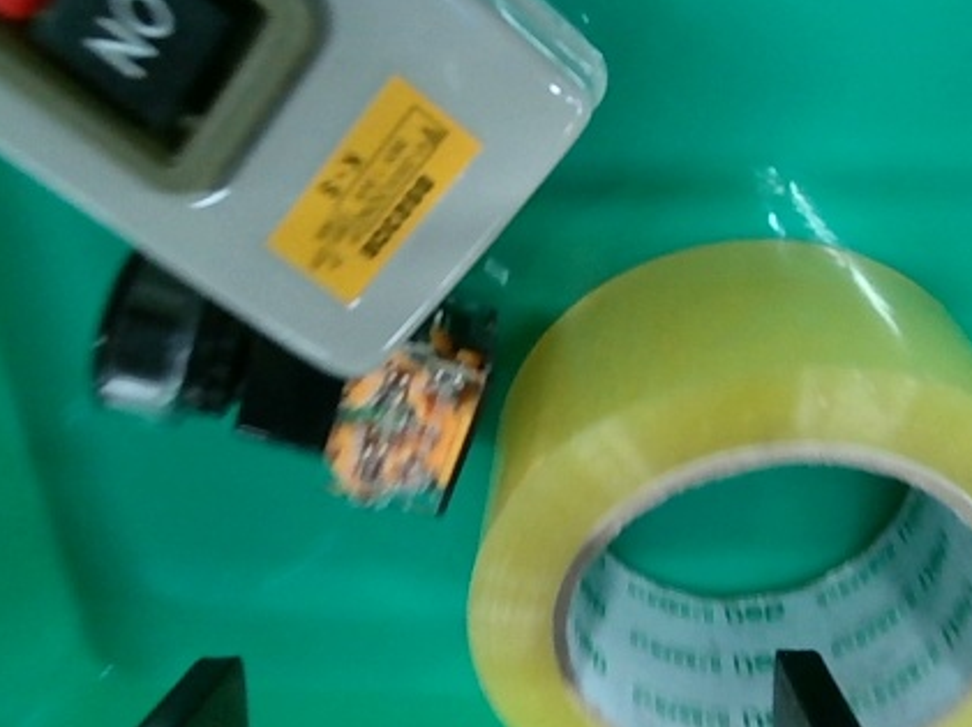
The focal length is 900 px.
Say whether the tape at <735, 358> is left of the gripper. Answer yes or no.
no
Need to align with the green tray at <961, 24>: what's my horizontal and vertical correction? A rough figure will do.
Correction is 77 millimeters to the right and 116 millimeters up.
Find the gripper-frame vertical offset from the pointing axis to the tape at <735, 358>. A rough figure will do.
Around 61 millimeters up, I think.
